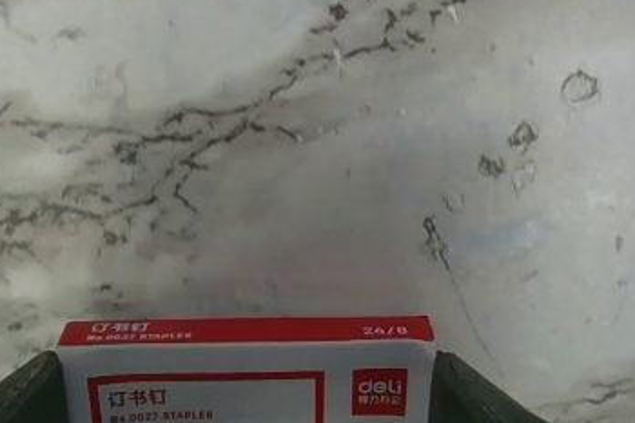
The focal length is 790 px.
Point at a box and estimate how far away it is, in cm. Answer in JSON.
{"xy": [242, 416], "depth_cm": 14.2}
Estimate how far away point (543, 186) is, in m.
0.138
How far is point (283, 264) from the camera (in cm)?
14.9
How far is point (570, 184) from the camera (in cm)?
13.7
